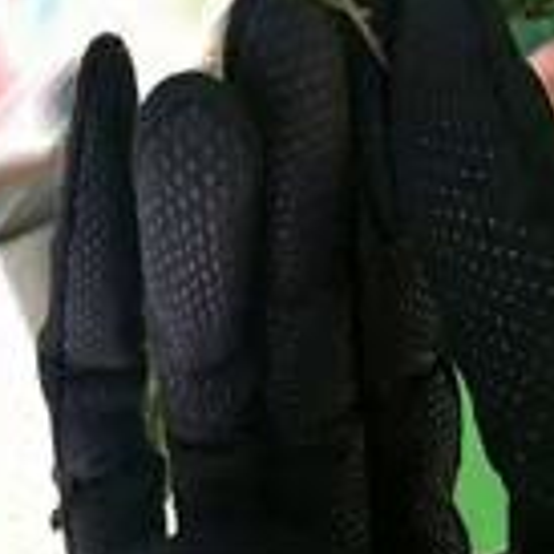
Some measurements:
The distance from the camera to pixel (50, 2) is 231 millimetres.
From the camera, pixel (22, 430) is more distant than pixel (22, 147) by 2264 millimetres.
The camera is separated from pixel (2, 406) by 2569 millimetres.
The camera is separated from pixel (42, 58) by 259 millimetres.
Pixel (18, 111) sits 278 millimetres from the camera.
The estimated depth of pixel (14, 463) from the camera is 2605 millimetres.
